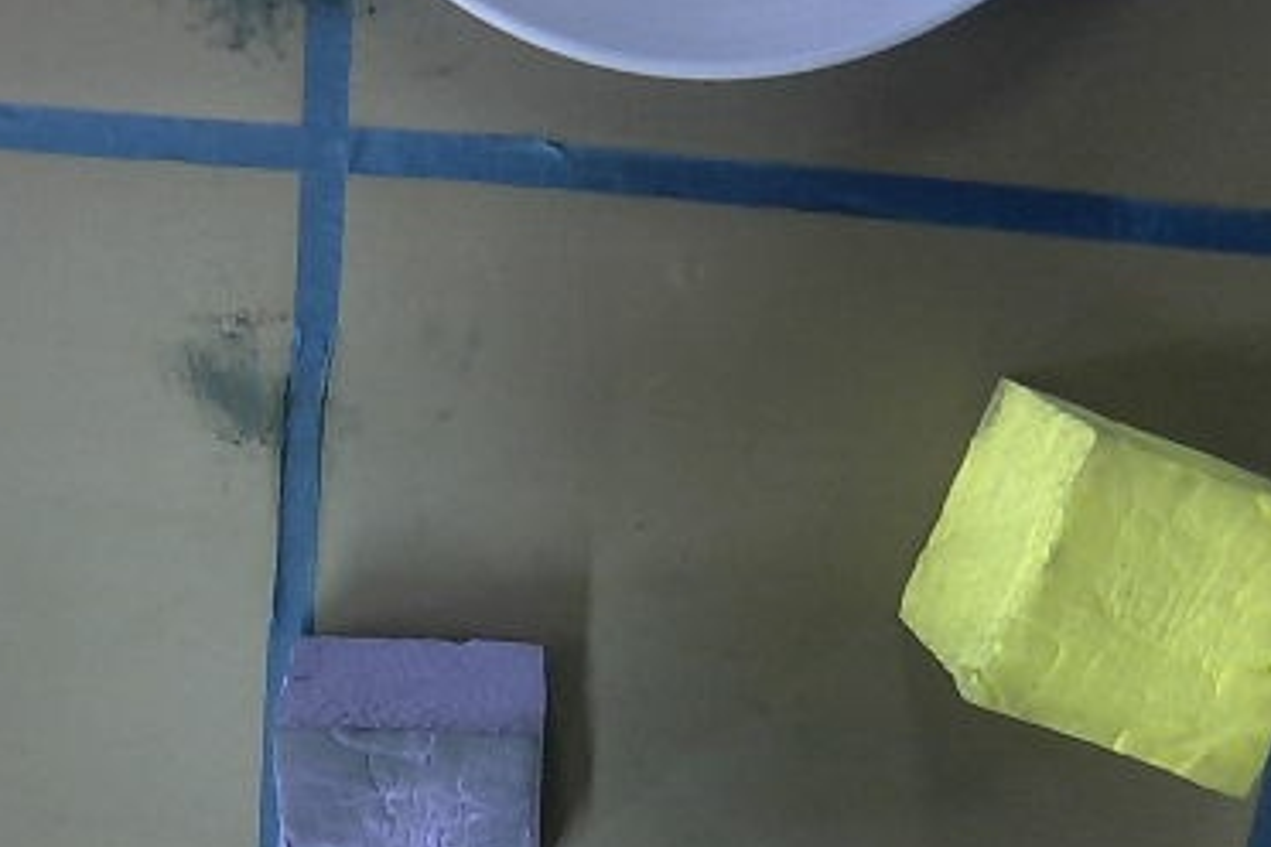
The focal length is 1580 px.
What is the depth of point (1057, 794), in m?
0.38
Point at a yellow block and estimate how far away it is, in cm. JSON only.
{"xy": [1136, 585], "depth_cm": 30.8}
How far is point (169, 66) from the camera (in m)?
0.35
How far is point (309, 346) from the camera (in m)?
0.36
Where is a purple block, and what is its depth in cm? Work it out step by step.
Location: (411, 817)
Endpoints: (279, 818), (542, 821)
Span in pixels = sqrt((542 - 279)^2 + (821 - 818)^2) = 263 px
Actual span: about 5.4 cm
Distance from the camera = focal length * actual span / span in pixels = 1580 * 5.4 / 263 = 32.4 cm
